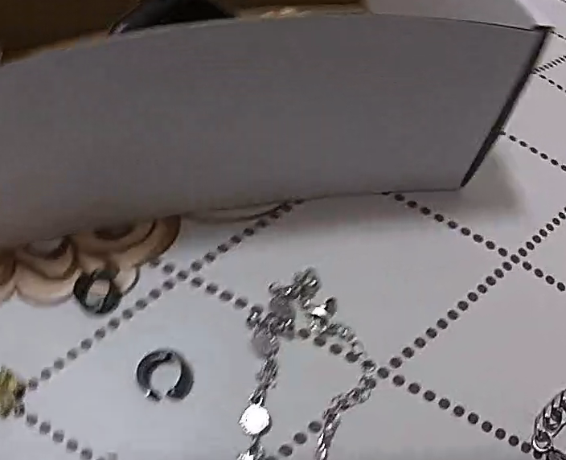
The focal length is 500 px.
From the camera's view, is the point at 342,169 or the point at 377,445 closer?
the point at 377,445

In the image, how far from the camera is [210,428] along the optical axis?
0.117 metres

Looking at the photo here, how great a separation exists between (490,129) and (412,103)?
31mm

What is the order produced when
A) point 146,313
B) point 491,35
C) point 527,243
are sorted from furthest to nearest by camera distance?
point 527,243
point 146,313
point 491,35

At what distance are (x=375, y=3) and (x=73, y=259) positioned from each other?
0.169m

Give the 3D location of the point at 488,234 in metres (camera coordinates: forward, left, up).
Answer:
(0.156, -0.068, 0.002)

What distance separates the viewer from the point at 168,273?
5.54 inches

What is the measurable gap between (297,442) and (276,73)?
0.090m

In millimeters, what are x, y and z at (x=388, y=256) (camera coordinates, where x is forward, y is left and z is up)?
(148, -32, -7)

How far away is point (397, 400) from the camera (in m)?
0.124

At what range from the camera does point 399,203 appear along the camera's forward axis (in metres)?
0.159

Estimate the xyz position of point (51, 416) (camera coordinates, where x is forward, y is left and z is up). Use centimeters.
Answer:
(11.6, 6.3, -4.8)

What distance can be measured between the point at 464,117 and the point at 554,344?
74 millimetres

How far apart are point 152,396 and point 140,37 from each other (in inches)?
3.48

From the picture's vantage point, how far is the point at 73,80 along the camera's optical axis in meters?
0.098

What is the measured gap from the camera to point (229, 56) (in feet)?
0.338

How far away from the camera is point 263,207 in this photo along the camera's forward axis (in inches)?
6.08

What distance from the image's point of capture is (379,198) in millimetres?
159

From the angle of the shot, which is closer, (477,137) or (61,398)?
(61,398)

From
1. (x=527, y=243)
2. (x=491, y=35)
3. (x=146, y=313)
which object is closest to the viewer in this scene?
(x=491, y=35)

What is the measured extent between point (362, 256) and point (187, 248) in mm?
52

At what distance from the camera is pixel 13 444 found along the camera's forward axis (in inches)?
4.37

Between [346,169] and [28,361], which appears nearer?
[28,361]
